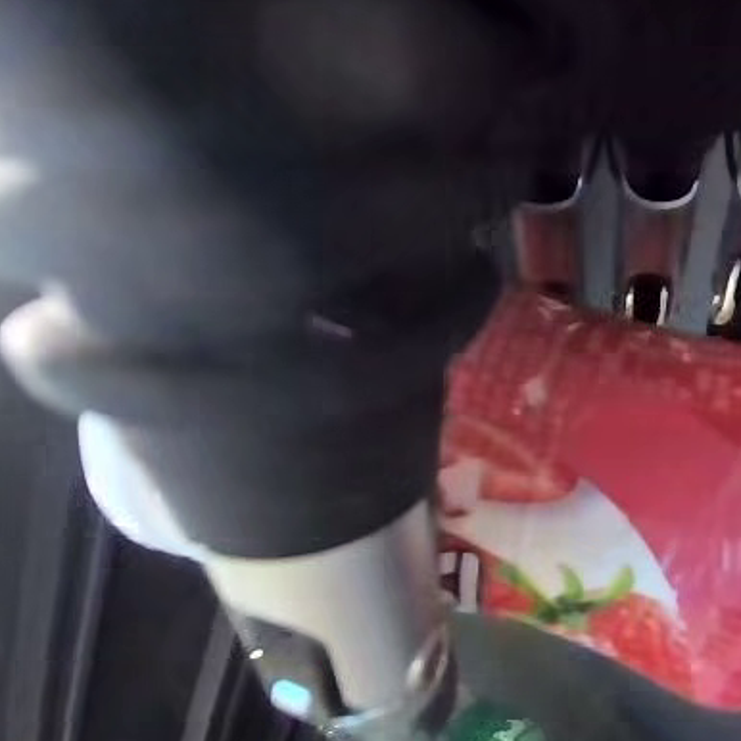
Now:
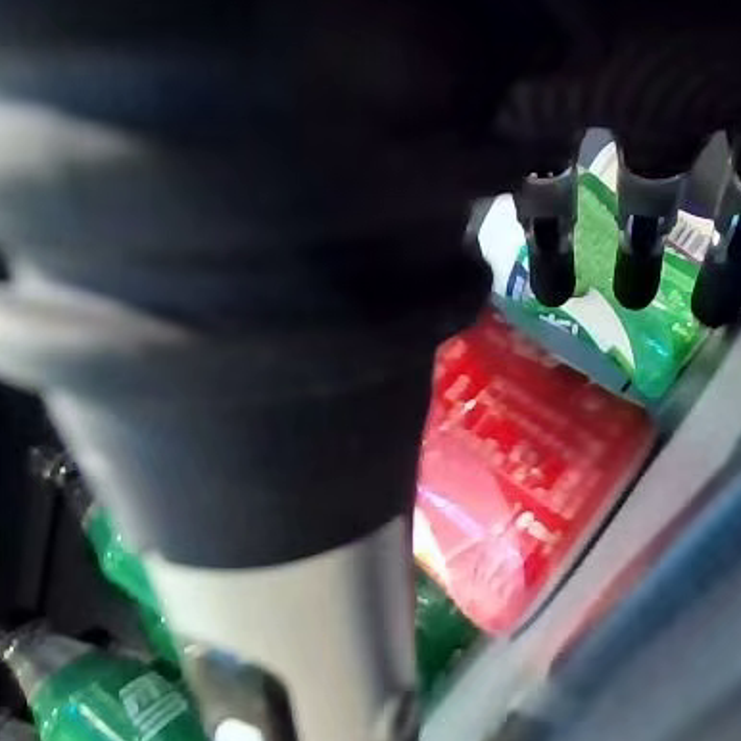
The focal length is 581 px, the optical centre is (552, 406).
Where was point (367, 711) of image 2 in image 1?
on the gripper
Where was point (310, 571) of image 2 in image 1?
on the gripper
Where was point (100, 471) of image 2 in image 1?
on the gripper
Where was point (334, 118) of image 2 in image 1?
on the gripper
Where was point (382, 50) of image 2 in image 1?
on the gripper
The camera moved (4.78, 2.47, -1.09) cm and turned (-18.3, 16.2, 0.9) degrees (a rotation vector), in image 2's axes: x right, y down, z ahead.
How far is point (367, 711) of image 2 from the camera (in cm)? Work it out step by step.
Match in image 1: it moves with the camera, so can't triangulate
Depth ≈ 8.0 cm
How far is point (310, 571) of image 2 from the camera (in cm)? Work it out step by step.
Match in image 1: it moves with the camera, so can't triangulate
Depth ≈ 6.7 cm
